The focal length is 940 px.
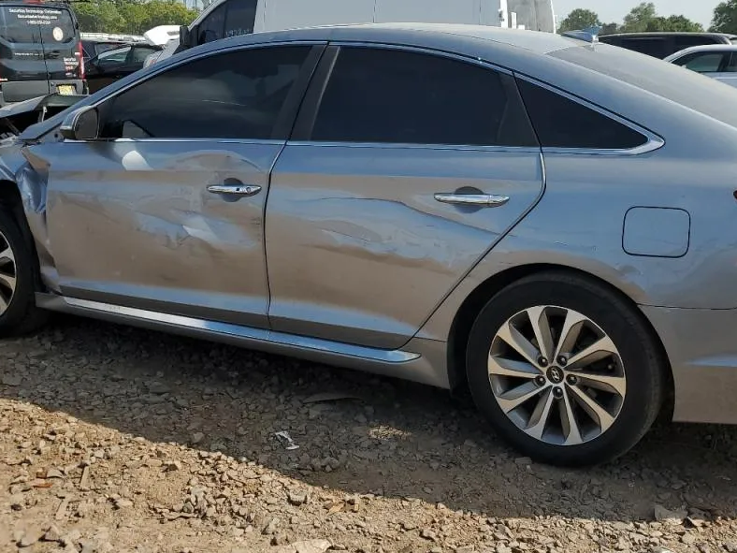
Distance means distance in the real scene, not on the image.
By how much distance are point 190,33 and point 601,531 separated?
38.9 ft

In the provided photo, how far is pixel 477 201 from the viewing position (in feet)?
11.3

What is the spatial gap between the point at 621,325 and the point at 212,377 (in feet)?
6.60

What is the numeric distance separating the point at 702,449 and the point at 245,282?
197cm

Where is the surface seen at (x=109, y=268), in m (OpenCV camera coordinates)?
(-1.20, -0.04, 4.42)

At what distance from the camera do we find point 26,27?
14444mm

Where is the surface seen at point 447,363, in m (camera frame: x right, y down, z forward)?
(0.30, 0.33, 3.62)

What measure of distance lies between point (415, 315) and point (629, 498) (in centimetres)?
102

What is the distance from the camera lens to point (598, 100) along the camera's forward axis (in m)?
3.36

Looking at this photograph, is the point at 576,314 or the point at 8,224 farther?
the point at 8,224

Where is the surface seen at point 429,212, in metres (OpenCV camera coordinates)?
(0.23, -0.24, 3.54)

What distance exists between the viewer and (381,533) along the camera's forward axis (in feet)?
10.2

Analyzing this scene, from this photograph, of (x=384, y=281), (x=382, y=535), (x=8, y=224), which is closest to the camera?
(x=382, y=535)

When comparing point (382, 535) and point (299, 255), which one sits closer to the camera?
point (382, 535)

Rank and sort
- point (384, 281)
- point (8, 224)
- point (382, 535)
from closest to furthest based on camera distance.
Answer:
point (382, 535) → point (384, 281) → point (8, 224)

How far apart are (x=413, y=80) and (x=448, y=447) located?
4.80 feet

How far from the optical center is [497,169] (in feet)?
11.3

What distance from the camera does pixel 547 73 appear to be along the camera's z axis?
3484 millimetres

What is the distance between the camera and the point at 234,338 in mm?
4075

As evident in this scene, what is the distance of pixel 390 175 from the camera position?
3.63 meters

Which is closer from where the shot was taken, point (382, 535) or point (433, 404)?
point (382, 535)

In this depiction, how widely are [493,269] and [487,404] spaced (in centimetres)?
52

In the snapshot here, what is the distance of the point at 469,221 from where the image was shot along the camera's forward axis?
3452 mm
